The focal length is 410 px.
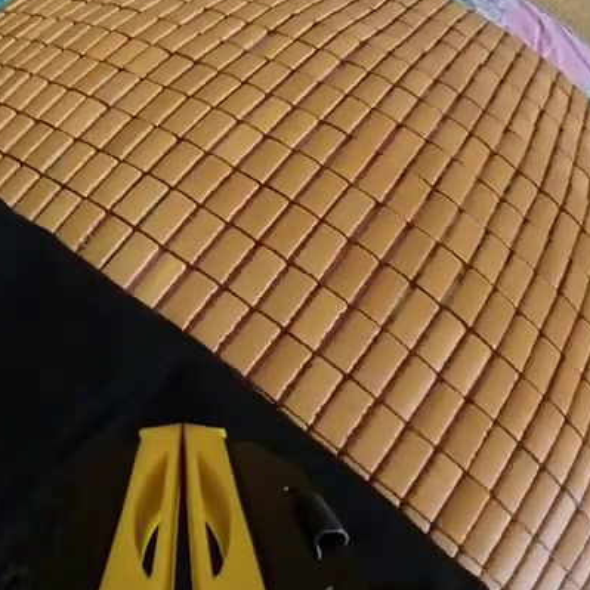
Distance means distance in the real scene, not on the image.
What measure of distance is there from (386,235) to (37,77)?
0.29 metres

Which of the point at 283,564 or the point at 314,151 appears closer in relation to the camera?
the point at 283,564

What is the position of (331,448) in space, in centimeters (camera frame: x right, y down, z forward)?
(2.1, 7.7, 20.7)

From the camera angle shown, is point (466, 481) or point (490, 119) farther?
point (490, 119)

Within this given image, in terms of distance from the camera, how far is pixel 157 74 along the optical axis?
29.0 centimetres

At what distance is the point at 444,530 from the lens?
0.20 metres

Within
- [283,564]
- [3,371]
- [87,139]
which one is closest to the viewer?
[283,564]

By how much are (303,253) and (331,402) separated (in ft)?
0.28

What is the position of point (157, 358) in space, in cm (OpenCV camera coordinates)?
(-7.0, 3.1, 20.4)

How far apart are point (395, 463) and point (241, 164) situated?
198mm

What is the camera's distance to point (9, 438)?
6.76 inches

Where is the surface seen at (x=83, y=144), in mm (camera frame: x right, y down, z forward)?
(-134, -111, 259)

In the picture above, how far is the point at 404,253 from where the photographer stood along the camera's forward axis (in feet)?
0.84

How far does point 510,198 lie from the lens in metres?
0.29

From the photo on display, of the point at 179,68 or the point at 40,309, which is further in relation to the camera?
the point at 179,68

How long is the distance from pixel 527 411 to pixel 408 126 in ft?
0.67

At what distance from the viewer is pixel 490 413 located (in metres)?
0.23

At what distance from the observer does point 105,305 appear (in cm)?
20.9

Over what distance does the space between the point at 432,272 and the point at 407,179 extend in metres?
0.07

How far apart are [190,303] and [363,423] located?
0.372 ft

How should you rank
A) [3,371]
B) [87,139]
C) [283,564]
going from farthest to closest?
[87,139] > [3,371] > [283,564]

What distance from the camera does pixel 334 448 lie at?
0.21m

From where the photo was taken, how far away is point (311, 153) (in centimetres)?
27.6
